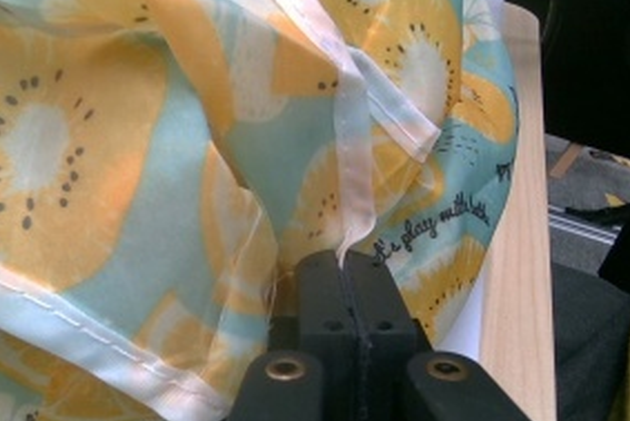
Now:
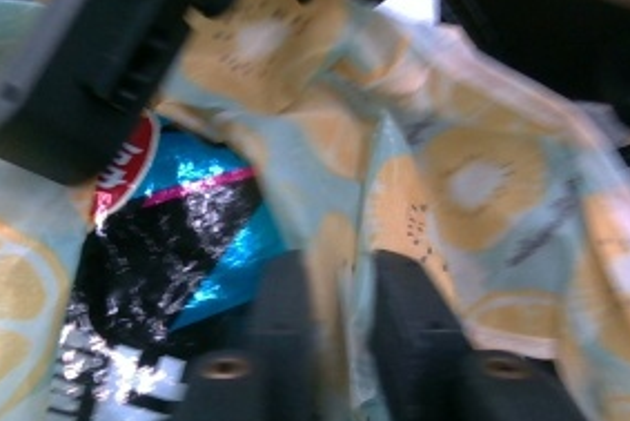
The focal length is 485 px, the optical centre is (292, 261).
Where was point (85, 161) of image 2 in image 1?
moved
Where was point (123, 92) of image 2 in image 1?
moved
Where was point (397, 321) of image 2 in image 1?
on the gripper
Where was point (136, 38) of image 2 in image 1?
moved
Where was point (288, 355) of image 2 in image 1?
on the gripper
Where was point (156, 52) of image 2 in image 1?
moved
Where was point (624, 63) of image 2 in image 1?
out of view
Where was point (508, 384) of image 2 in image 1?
on the gripper
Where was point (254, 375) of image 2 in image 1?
on the gripper
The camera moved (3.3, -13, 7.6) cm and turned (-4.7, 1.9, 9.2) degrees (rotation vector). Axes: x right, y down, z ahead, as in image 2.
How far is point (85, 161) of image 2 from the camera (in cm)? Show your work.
Same point in image 1: it moved, so can't triangulate
Depth ~ 7.4 cm
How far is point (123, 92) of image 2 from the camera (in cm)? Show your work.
Same point in image 1: it moved, so can't triangulate
Depth ~ 7.3 cm
